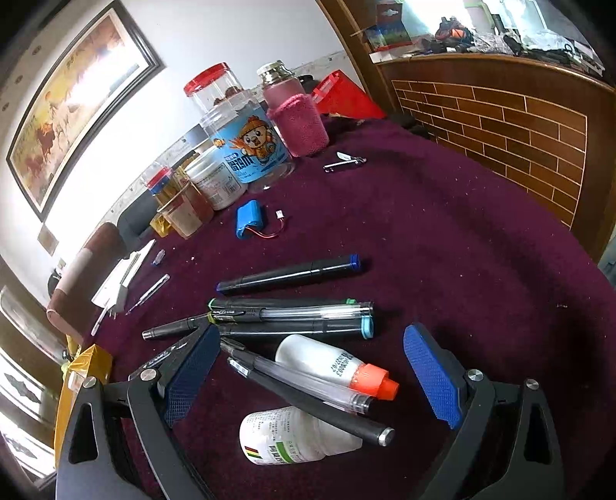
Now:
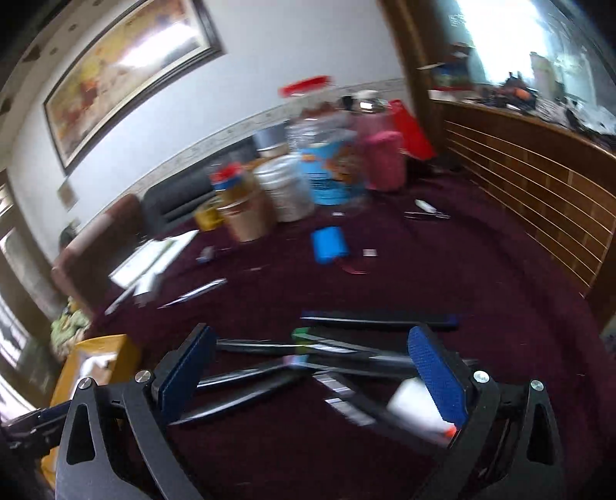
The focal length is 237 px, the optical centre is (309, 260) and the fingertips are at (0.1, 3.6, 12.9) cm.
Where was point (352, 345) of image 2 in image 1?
[247, 307]
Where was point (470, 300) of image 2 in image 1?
[385, 236]
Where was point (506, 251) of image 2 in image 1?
[427, 176]
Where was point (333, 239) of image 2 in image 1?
[248, 212]
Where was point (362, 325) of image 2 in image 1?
[265, 285]
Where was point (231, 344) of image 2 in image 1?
[161, 330]
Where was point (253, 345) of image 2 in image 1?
[177, 326]
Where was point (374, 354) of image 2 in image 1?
[264, 313]
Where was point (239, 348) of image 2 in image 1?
[166, 332]
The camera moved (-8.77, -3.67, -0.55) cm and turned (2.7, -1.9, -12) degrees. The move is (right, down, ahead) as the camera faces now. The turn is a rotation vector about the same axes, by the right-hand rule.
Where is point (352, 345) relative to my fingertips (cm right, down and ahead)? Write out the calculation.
In image 1: (247, 307)
Lens distortion: small
Without the rotation = (247, 307) rotated by (-2.7, 1.9, 12) degrees = (245, 305)
Parallax in x = 245 - 352 = -107 px
Pixels from centre = 245 - 309 = -64 px
Depth = (focal length × move right - pixels from centre × move ahead) / parallax = (237 × (-8.77) - (-64) × (-0.55)) / (-107) = (-2078.49 - 35.2) / (-107) = -2113.69 / (-107) = 19.8 cm
Right of the camera ≈ 3.7 cm
Down from the camera ≈ 7.6 cm
Offset = (right, down, depth) - fingertips = (3.7, 7.6, 19.8) - (0.1, 3.6, 12.9) = (3.6, 4.0, 6.9) cm
Between the fingers? no
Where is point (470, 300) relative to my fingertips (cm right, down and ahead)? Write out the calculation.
In image 1: (385, 236)
Lens distortion: too large to triangulate
Depth ≈ 19.3 cm
Right of the camera ≈ 15.9 cm
Down from the camera ≈ 4.0 cm
Offset = (right, down, depth) - fingertips = (15.9, 4.0, 19.3) - (0.1, 3.6, 12.9) = (15.8, 0.4, 6.4) cm
Between the fingers? no
